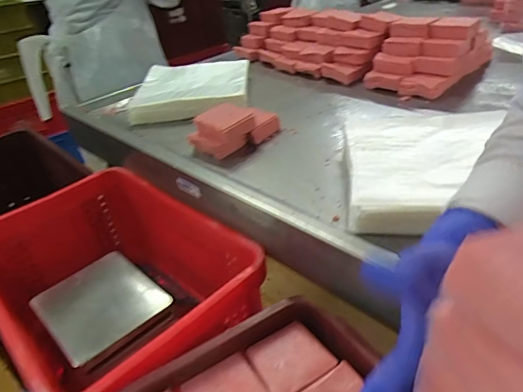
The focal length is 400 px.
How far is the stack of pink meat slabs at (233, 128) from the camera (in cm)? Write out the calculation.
Opposite edges: (194, 147), (275, 114)
Real size ≈ 18.3 cm
Size in the image = √((275 − 194)² + (147 − 114)²) = 87 px
Distance = focal length × real size ÷ size in the image = 400 × 18.3 ÷ 87 = 84.1 cm
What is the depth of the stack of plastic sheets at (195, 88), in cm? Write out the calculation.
Opposite edges: (129, 100), (247, 89)
Real size ≈ 32.4 cm
Size in the image = √((247 − 129)² + (100 − 89)²) = 119 px
Distance = focal length × real size ÷ size in the image = 400 × 32.4 ÷ 119 = 108.9 cm
